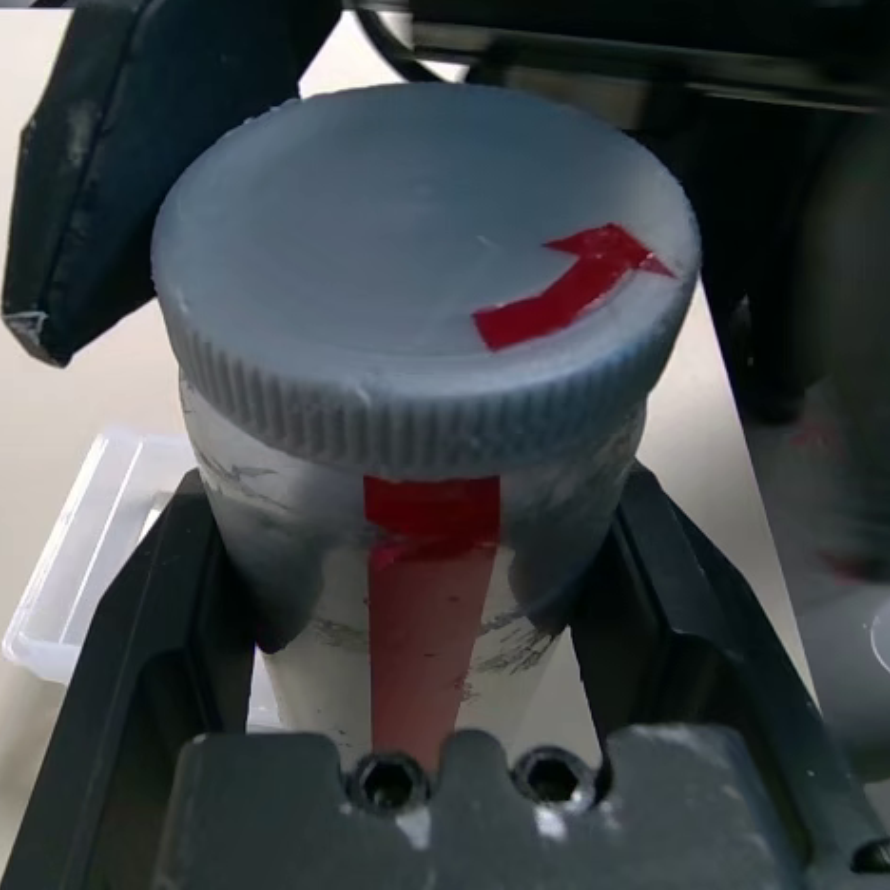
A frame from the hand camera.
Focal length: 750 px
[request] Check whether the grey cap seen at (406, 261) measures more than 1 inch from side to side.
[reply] Yep.
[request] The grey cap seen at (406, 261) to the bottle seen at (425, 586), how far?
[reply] The distance is about 3.4 centimetres.
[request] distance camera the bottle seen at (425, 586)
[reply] I'd estimate 8.0 centimetres.
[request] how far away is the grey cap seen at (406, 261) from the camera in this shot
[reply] The depth is 7.1 centimetres.
